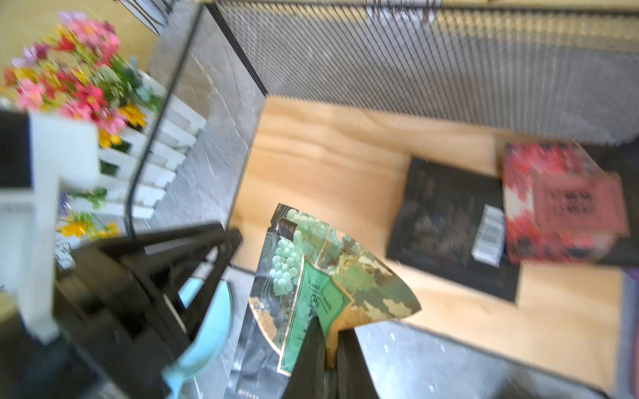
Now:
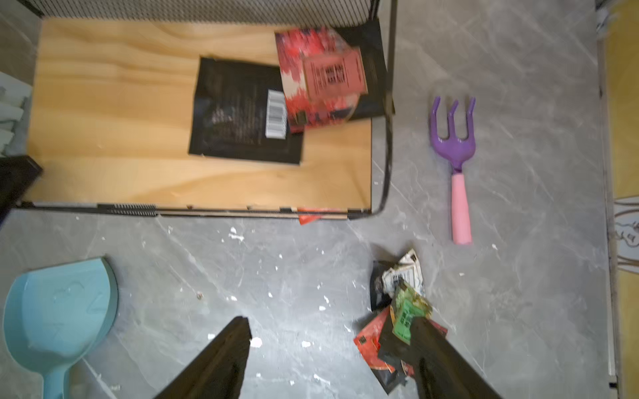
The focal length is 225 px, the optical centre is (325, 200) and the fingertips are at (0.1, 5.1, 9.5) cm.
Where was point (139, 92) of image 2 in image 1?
[339, 178]
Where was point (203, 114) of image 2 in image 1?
[407, 218]
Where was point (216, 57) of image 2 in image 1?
[426, 157]
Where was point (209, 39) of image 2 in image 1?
[418, 134]
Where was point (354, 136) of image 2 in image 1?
[594, 284]
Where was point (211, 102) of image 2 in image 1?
[418, 207]
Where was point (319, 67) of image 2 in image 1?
[555, 189]
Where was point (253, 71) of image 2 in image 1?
[470, 181]
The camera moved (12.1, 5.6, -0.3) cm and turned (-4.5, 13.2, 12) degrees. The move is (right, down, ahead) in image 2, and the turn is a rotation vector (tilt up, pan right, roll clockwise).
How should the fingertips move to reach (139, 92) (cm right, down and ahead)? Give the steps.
In image 1: (339, 178)
Lens distortion: small
With the camera's turn undone = (339, 178) rotated by (4.5, -13.2, -12) degrees = (280, 163)
Disparity in x = 280 - 139 = 141 px
Pixels from centre = 280 - 325 = -45 px
Depth = (focal length * move right - pixels from centre * move ahead) / disparity = (225 * 12.1 - (-45) * (-0.3)) / 141 = (2722.5 - 13.5) / 141 = 2709 / 141 = 19.2 cm
Right of the camera ~ -15.9 cm
Down from the camera ~ -8.6 cm
From the fingertips = (right, down, depth) - fingertips = (-15.9, -8.6, 19.2) - (0.1, 5.1, 9.5) = (-16.0, -13.7, 9.7) cm
Is that point where the fingertips would close? no
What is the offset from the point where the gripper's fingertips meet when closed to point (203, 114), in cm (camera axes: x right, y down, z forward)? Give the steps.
In image 1: (407, 218)
Lens distortion: small
With the camera's turn undone = (407, 218) rotated by (4.5, -13.2, -12) degrees = (352, 189)
Disparity in x = 352 - 203 = 149 px
Pixels from centre = 352 - 325 = 27 px
Depth = (focal length * move right - pixels from centre * move ahead) / disparity = (225 * 12.1 - 27 * (-0.3)) / 149 = (2722.5 - (-8.1)) / 149 = 2730.6 / 149 = 18.3 cm
Right of the camera ~ -10.0 cm
Down from the camera ~ -6.6 cm
From the fingertips = (right, down, depth) - fingertips = (-10.0, -6.6, 18.3) - (0.1, 5.1, 9.5) = (-10.1, -11.7, 8.8) cm
Is that point where the fingertips would close? no
